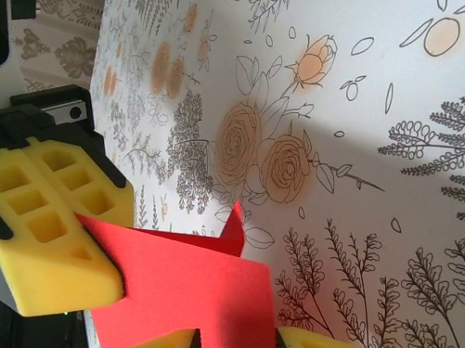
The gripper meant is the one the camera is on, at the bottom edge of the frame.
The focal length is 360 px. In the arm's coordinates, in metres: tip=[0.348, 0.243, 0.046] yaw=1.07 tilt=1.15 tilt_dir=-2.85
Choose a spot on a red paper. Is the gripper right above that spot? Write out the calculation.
Red paper: at (187, 281)
Where the gripper would land: (237, 344)
Error right in the image ~ -0.008 m
Error up in the image ~ 0.016 m
Image right, in the arm's axes = (cos(yaw), sin(yaw)) = (cos(1.07), sin(1.07)) = (0.480, 0.877)
Image up, in the arm's axes = (-sin(yaw), cos(yaw)) = (-0.877, 0.480)
Move = error right * image right + error up * image up = -0.008 * (0.480, 0.877) + 0.016 * (-0.877, 0.480) = (-0.018, 0.001) m
Target = tip + move = (0.348, 0.243) + (-0.018, 0.001) = (0.330, 0.244) m
Distance to move = sqrt((-0.018)**2 + 0.001**2) = 0.018 m
Lined up (within 0.02 m)? 0.018 < 0.02, so yes
